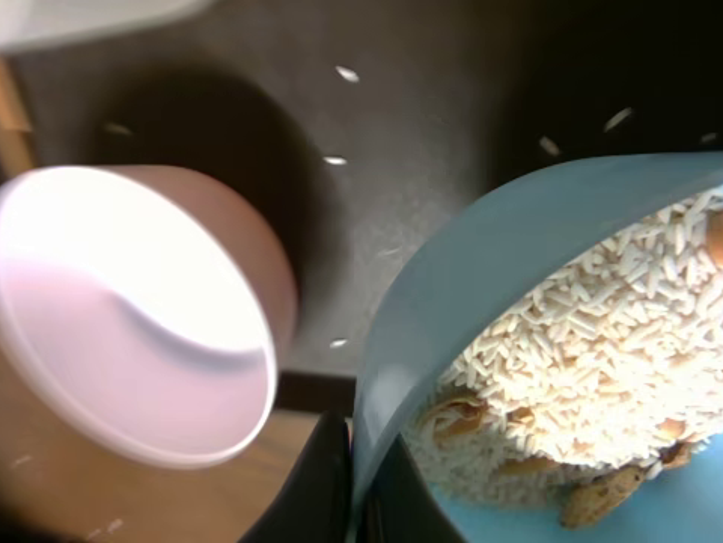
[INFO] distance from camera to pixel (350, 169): 170 mm
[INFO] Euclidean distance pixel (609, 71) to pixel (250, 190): 123 mm
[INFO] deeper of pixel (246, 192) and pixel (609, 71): pixel (246, 192)
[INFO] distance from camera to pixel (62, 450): 308 mm
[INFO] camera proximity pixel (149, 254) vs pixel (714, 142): pixel (714, 142)
